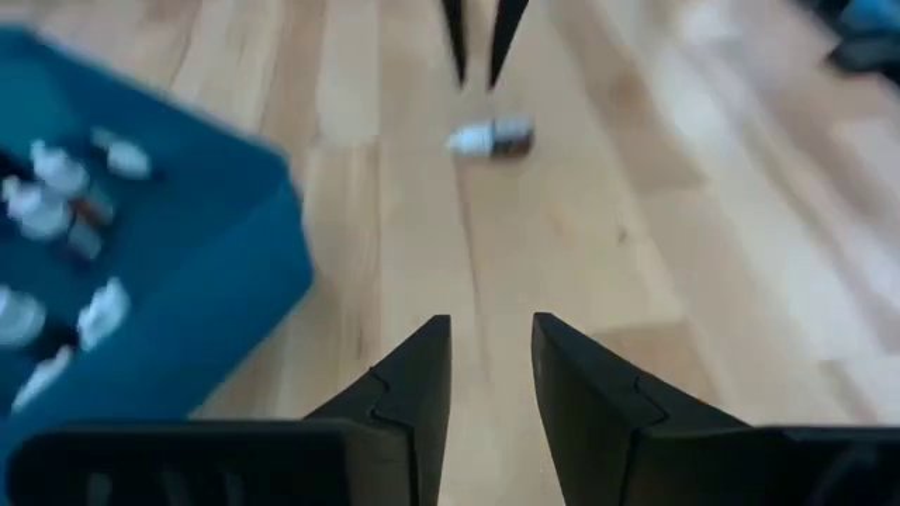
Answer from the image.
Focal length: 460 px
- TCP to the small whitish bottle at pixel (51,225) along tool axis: 112 mm
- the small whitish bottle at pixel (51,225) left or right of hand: left
